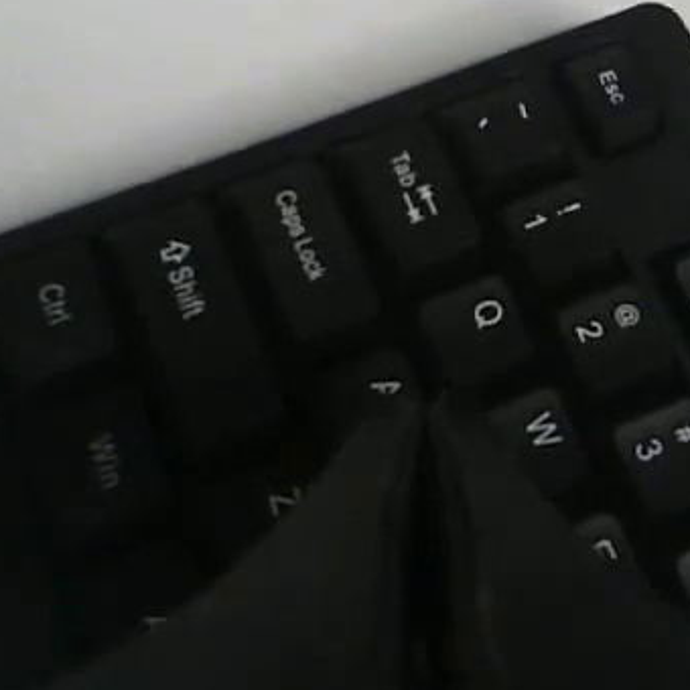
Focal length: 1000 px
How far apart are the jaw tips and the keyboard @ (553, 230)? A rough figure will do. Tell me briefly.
2 in in a straight line.
